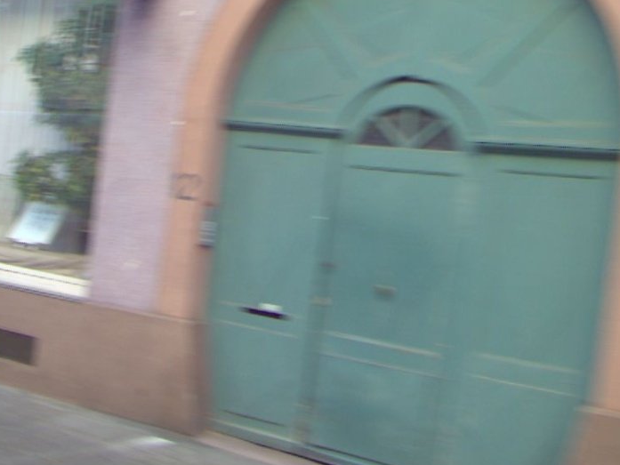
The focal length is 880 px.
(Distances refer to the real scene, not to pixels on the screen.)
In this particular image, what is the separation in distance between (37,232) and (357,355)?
3069 mm

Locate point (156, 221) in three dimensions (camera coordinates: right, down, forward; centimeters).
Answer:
(-107, -7, 598)

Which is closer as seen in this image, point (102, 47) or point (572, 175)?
point (572, 175)

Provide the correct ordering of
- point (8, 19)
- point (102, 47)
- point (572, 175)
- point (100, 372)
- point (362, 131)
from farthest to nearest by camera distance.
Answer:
point (8, 19)
point (102, 47)
point (100, 372)
point (362, 131)
point (572, 175)

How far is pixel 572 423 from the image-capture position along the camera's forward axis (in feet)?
16.2

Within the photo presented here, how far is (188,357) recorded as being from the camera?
5733 mm

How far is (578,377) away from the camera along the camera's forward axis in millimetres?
4949

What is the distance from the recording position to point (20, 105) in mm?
7671

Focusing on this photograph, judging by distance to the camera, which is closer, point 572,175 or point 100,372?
point 572,175

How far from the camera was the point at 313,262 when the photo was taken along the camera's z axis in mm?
5673

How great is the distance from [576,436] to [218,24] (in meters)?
3.32

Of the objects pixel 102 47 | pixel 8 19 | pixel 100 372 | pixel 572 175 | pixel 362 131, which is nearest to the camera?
pixel 572 175

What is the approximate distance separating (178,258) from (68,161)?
5.54 feet

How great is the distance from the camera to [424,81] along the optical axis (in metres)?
5.44

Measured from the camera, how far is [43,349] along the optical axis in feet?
20.6

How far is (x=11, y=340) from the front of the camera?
253 inches

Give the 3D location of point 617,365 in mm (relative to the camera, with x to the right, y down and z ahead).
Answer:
(1558, 662, 4674)

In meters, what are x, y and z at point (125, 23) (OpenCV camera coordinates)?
(-1.32, -1.43, 6.19)

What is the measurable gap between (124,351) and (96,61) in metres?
2.38

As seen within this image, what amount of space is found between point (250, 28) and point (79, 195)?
74.2 inches

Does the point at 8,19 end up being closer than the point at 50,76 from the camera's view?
No

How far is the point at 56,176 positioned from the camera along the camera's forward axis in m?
7.46

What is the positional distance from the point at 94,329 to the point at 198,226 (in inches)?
42.5
